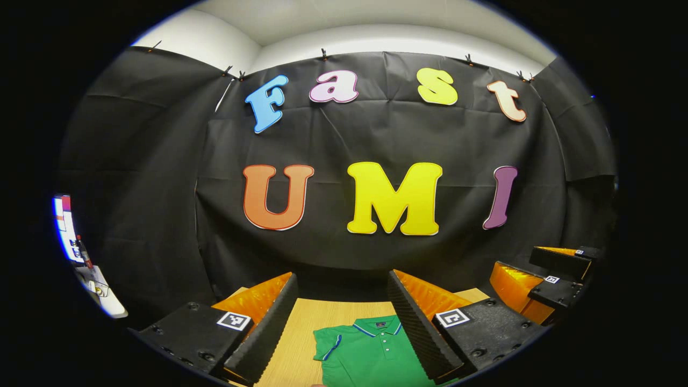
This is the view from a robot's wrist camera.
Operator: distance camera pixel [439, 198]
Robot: 548 millimeters.
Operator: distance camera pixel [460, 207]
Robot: 532 millimeters.
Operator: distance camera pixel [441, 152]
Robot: 534 millimeters.
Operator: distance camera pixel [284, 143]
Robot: 620 millimeters.
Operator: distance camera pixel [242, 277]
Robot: 615 millimeters.
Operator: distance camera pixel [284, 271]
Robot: 616 millimeters.
